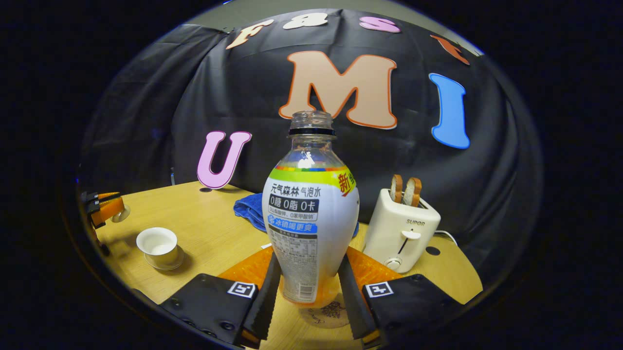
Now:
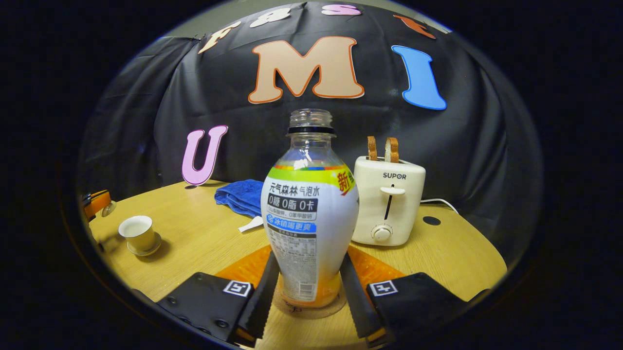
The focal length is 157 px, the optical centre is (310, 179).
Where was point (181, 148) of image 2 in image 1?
[199, 146]
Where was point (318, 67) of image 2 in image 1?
[355, 89]
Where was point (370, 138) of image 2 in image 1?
[397, 177]
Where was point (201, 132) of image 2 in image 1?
[222, 134]
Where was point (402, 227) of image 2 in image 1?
[410, 260]
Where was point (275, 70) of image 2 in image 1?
[311, 85]
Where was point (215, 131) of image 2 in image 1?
[238, 137]
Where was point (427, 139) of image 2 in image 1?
[445, 177]
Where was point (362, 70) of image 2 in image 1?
[398, 98]
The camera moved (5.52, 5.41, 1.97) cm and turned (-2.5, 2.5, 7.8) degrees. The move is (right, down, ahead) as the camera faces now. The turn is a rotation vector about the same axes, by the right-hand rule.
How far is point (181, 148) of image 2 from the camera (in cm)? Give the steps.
Same point in image 1: (199, 146)
Lens distortion: too large to triangulate
Depth by eye ≈ 65.7 cm
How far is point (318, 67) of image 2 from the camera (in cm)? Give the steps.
Same point in image 1: (355, 89)
Lens distortion: too large to triangulate
Depth by eye ≈ 40.7 cm
